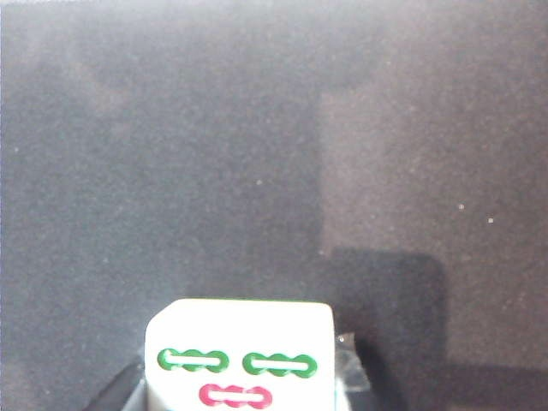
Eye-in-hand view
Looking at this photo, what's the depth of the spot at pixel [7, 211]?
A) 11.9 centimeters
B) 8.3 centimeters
A)

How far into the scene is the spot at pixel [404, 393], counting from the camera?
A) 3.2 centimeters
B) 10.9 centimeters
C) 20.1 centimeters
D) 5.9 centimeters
B)

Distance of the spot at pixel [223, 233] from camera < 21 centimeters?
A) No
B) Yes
B)

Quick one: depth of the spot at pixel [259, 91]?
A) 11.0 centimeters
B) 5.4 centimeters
A)

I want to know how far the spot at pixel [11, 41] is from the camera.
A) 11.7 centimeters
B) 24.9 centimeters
A)

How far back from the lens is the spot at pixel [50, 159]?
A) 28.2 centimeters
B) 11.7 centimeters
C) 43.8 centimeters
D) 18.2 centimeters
B)

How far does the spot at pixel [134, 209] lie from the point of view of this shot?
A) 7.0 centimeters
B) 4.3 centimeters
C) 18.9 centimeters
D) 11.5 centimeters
D)

